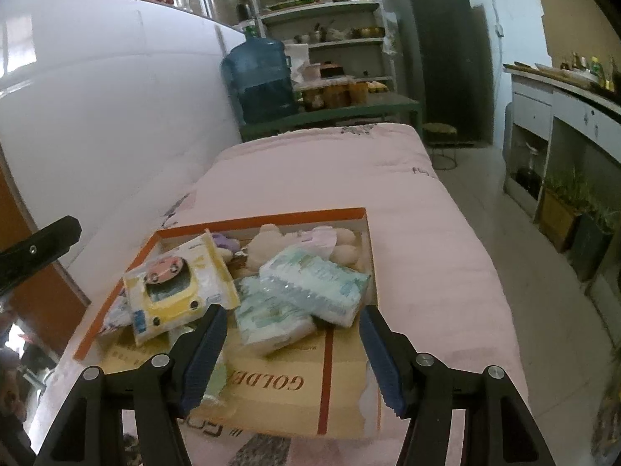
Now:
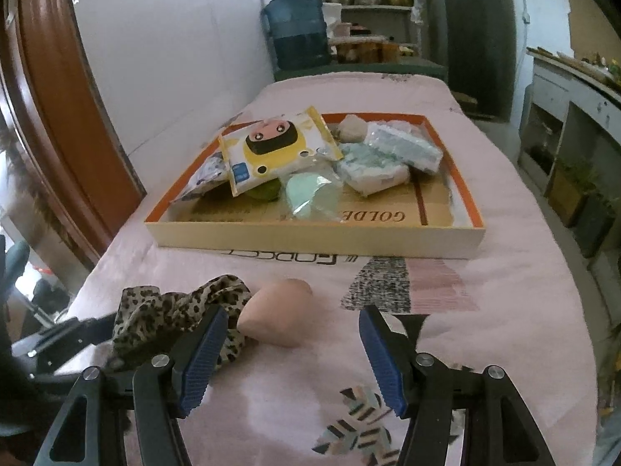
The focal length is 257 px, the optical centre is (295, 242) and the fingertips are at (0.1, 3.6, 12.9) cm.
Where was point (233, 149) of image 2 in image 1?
[133, 291]
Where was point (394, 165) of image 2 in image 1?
[294, 319]
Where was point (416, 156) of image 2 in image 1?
[320, 308]
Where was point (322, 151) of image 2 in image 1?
[213, 301]
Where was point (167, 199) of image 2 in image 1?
[93, 332]
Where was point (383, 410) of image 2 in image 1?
out of view
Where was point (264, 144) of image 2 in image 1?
[159, 288]
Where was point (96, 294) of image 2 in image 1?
[51, 409]
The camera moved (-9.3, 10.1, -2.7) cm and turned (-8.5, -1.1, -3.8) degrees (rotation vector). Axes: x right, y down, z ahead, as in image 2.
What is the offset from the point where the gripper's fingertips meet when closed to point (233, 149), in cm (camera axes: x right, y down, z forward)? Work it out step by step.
Match in image 1: (133, 291)
Lens distortion: too large to triangulate
Depth ≈ 24.8 cm
Right of the camera ≈ -6.4 cm
Down from the camera ≈ -9.6 cm
From the fingertips = (right, down, depth) - fingertips = (-6.4, -9.6, 24.8) - (0.1, 3.6, 12.9) = (-6.5, -13.2, 11.9) cm
Is that point where the fingertips would close? no
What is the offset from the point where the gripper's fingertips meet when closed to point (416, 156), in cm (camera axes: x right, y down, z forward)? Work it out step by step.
Match in image 1: (320, 308)
Lens distortion: too large to triangulate
Depth ≈ 21.0 cm
Right of the camera ≈ 11.2 cm
Down from the camera ≈ -7.9 cm
From the fingertips = (right, down, depth) - fingertips = (11.2, -7.9, 21.0) - (0.1, 3.6, 12.9) = (11.1, -11.5, 8.1) cm
Is that point where the fingertips would close? no
